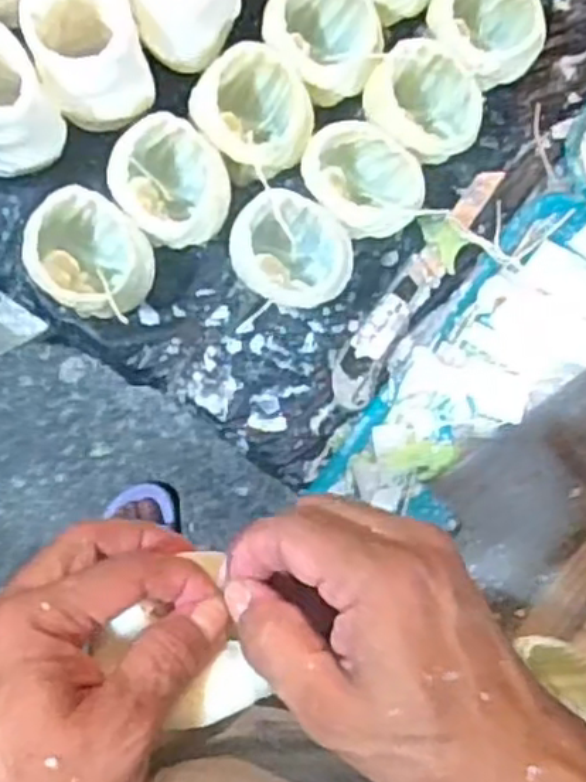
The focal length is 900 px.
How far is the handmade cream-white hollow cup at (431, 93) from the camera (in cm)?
61.8
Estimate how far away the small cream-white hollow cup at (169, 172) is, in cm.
58.4
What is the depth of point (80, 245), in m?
0.54
